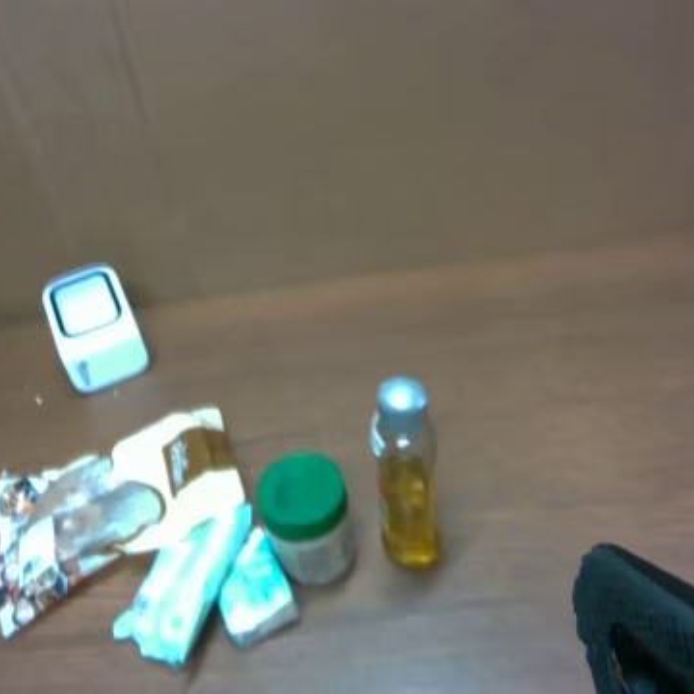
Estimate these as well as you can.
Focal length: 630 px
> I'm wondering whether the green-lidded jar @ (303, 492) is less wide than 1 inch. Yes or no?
no
